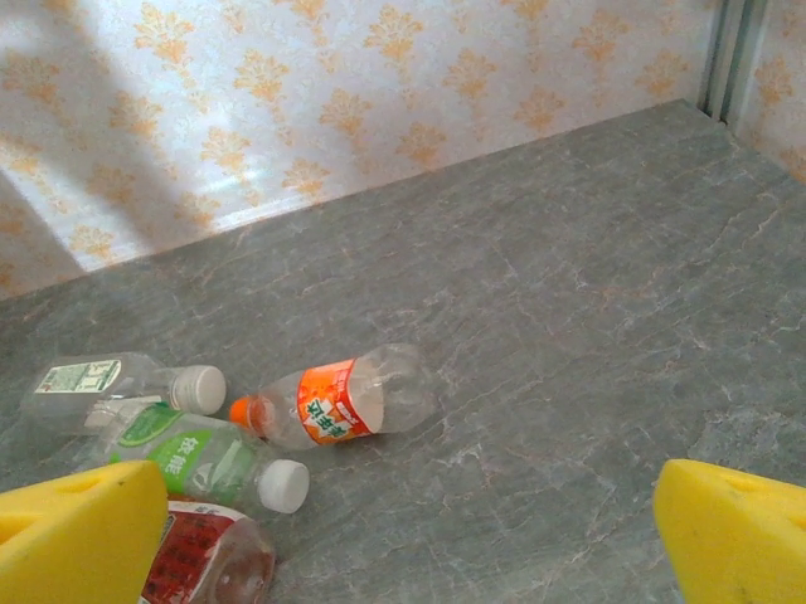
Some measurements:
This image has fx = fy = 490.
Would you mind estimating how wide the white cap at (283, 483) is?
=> ~34 millimeters
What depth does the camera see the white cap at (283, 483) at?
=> ~310 millimeters
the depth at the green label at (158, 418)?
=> ~356 millimeters
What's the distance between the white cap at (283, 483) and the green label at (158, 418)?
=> ~117 millimeters
